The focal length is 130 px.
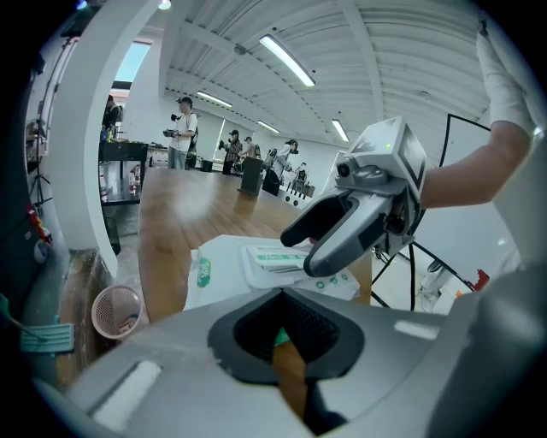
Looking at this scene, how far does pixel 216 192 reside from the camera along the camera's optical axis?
1.469 ft

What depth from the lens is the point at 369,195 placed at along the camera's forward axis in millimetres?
108

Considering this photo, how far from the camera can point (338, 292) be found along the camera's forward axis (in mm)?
118

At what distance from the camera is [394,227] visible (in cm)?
10.9

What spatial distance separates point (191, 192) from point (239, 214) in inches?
7.73

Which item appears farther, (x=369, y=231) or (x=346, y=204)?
(x=346, y=204)

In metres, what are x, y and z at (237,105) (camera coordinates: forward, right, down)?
(3.553, -1.374, -4.093)

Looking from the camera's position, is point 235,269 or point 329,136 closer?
point 235,269

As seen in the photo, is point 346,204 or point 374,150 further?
point 346,204

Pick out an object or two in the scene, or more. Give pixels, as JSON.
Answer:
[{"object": "pack", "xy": [281, 339]}]

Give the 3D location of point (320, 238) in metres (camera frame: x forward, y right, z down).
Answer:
(0.182, 0.064, 0.025)

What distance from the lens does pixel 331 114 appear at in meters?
2.64

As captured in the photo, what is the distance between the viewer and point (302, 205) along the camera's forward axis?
2173 mm

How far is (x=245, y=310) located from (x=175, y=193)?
15.78 inches

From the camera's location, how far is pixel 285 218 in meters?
0.44

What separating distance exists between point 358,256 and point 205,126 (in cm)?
628.6

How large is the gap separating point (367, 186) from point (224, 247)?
16.7cm

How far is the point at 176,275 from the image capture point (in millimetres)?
123
